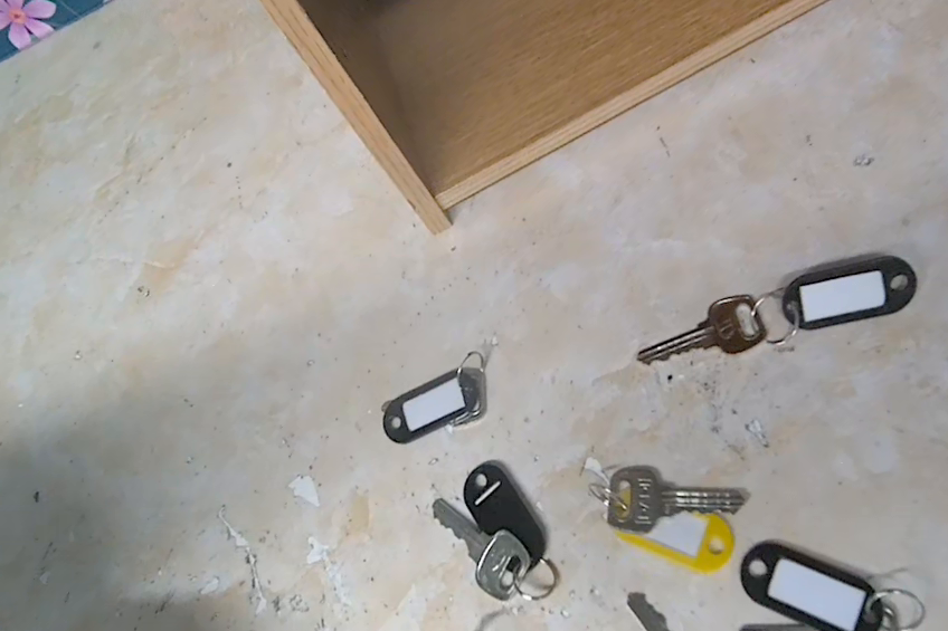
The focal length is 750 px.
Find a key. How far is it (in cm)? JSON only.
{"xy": [731, 330], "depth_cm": 31.5}
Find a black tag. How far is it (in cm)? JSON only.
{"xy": [813, 591], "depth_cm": 27.0}
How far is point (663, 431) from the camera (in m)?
0.312
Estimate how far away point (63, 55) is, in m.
0.585
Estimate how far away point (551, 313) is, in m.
0.349
